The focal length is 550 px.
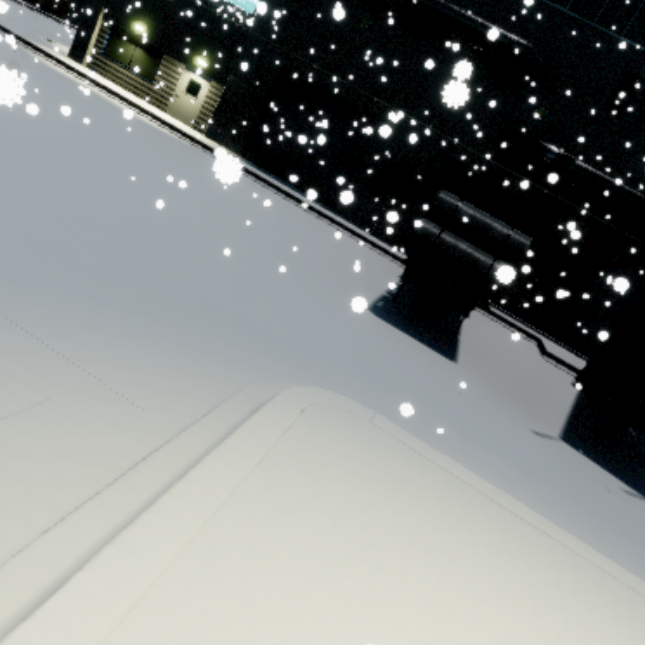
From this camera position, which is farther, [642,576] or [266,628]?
[642,576]

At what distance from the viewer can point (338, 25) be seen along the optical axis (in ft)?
76.2

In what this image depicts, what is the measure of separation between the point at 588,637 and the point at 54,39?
3728 cm

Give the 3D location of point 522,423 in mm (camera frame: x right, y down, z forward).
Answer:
(3919, 1987, 10869)

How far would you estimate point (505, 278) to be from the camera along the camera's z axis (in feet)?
17.5

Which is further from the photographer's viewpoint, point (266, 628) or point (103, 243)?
point (103, 243)

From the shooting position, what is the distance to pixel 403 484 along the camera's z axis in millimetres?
5789

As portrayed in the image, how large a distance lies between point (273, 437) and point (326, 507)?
0.86 meters

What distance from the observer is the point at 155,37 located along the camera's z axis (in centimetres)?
2538

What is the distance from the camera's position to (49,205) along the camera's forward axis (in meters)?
8.64

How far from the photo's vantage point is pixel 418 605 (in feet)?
13.9

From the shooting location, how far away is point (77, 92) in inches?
789

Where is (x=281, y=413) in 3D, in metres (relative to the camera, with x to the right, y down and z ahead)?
(-0.42, 0.94, 5.75)

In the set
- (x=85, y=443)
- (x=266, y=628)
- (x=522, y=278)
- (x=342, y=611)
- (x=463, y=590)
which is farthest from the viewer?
(x=522, y=278)

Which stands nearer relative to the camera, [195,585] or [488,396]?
[195,585]

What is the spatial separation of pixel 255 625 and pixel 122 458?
1782 mm

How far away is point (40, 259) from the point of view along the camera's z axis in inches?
270

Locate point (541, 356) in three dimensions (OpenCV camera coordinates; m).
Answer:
(7.61, 1.18, 19.24)

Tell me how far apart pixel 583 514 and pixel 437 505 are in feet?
12.5

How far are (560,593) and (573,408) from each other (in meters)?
9.89

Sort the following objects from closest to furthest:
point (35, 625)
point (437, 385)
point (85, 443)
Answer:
point (35, 625) → point (85, 443) → point (437, 385)

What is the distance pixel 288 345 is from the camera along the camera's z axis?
8394 mm

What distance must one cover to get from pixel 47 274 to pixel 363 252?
47.4ft
